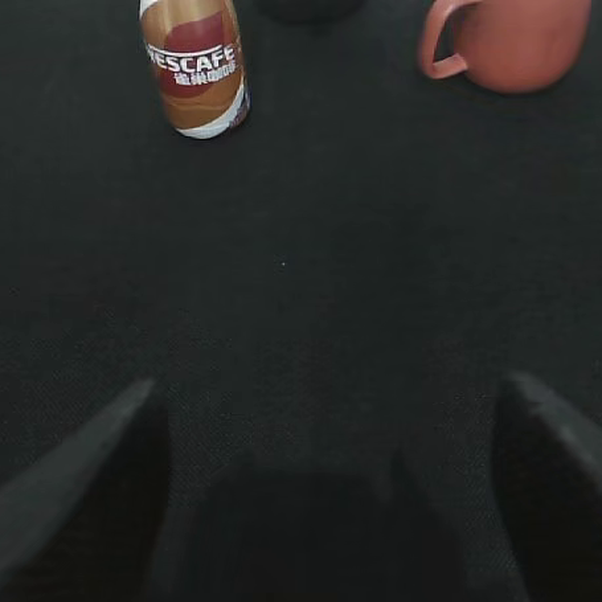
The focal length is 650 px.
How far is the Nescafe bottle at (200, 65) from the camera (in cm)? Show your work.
Physical size ~ 3.7 cm
Opposite edges: (155, 73), (242, 58)
Size in pixels = sqrt((242 - 155)**2 + (73 - 58)**2) = 88 px
Distance from the camera = focal length * physical size / size in pixels = 650 * 3.7 / 88 = 27.3 cm
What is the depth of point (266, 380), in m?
0.225
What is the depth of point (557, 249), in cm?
25.4
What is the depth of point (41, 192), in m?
0.286
